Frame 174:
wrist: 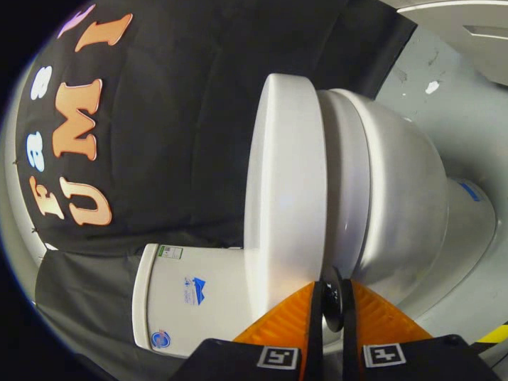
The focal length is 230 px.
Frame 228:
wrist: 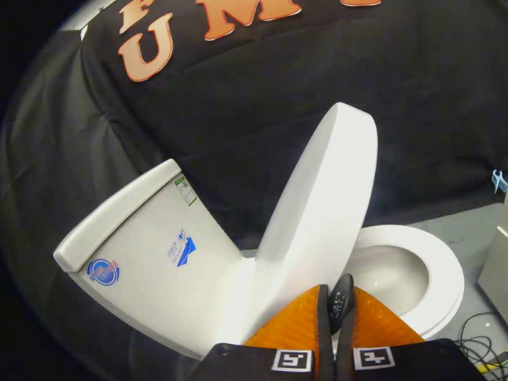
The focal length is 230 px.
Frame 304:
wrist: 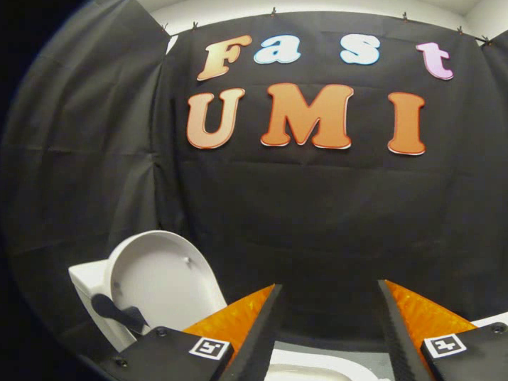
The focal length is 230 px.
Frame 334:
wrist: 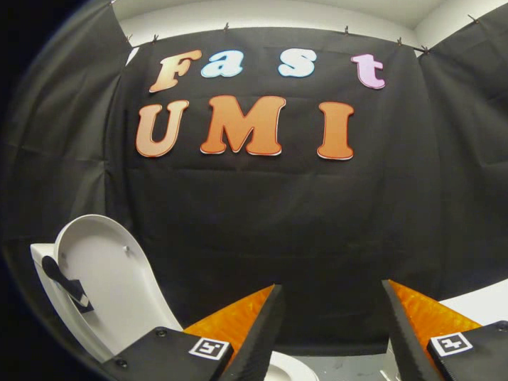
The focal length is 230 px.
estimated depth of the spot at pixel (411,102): 96.8 cm.
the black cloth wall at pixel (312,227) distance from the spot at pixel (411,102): 97.4 cm.
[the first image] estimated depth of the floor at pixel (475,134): 35.3 cm.
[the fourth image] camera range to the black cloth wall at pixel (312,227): 102.2 cm.
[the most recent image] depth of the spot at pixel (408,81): 98.7 cm.
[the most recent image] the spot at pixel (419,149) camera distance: 92.7 cm.
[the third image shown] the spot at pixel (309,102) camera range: 96.4 cm.
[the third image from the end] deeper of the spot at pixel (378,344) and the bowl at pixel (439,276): The bowl at pixel (439,276).
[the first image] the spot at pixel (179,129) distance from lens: 97.4 cm.
